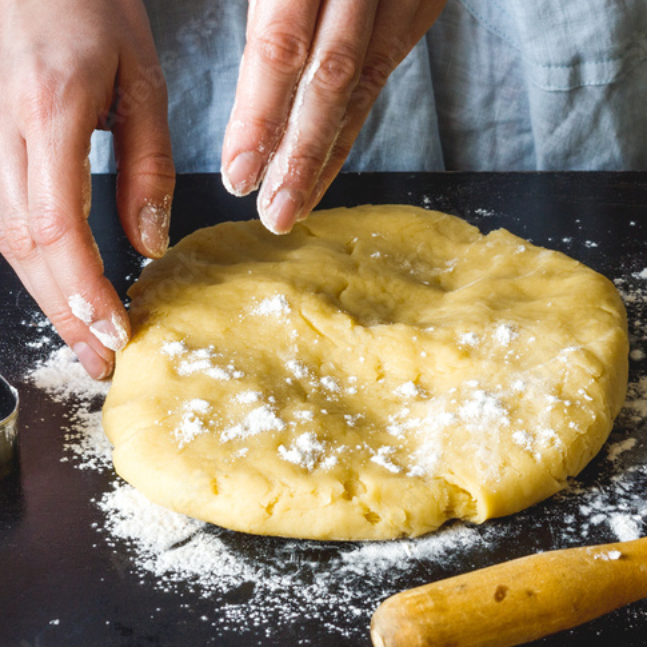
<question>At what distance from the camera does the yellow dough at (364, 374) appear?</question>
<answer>54.6 cm or so.</answer>
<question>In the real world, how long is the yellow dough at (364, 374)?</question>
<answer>I'd put the yellow dough at (364, 374) at 17.5 cm.</answer>
